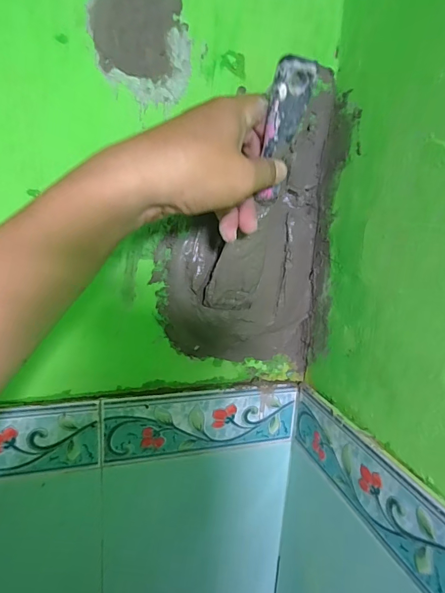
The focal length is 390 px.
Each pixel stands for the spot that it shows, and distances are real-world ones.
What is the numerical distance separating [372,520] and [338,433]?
0.07 meters

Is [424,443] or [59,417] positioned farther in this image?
[59,417]

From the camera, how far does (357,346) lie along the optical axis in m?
0.33

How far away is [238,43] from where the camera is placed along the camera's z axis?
323 mm

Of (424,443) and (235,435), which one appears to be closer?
(424,443)

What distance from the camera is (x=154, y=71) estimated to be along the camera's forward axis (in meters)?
0.31

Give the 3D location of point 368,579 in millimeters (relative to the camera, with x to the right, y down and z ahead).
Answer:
(119, 230, 313)

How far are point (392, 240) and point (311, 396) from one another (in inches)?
7.07

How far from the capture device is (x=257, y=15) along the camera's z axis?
1.060 ft

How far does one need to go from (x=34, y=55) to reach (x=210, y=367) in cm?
29.9

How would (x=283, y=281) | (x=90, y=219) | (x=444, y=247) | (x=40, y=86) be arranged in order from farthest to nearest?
(x=283, y=281) → (x=40, y=86) → (x=444, y=247) → (x=90, y=219)

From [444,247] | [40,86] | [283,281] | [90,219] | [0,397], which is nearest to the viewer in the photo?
[90,219]

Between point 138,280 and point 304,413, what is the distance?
220 millimetres

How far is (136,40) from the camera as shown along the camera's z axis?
300mm

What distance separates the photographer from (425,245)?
26.2 cm

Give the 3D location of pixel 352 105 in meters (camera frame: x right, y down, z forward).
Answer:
(0.112, -0.165, 0.331)

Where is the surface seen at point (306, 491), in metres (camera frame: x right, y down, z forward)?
(0.088, 0.204, 0.401)

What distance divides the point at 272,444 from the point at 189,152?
1.084 feet

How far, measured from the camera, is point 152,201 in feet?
0.69

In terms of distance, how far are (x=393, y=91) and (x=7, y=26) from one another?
28.4cm

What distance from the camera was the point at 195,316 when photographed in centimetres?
36.7

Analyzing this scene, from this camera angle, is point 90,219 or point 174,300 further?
point 174,300

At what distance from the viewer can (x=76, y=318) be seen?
33.4 centimetres
